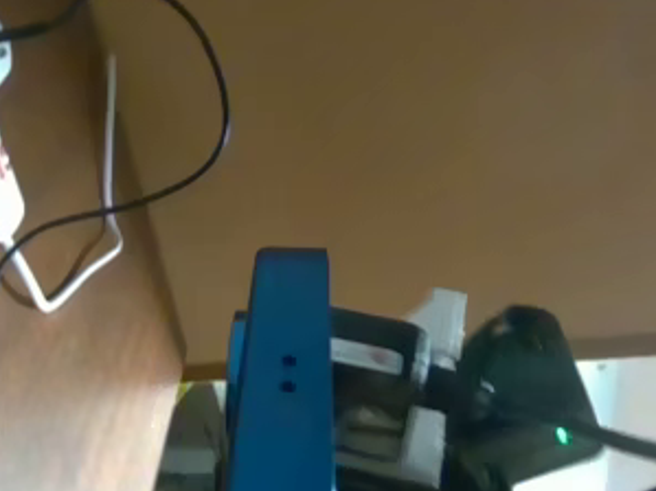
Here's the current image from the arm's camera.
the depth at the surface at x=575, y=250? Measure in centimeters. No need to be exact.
Depth: 90 cm.

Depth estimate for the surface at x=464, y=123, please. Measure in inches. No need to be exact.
It's roughly 33 in from the lens.

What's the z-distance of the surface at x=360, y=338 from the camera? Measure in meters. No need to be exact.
That's 0.21 m.

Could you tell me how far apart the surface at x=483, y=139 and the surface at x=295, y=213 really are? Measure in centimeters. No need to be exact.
It's about 24 cm.

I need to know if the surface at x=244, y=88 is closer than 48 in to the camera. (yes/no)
yes

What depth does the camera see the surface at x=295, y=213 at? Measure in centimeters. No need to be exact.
Around 91 cm.

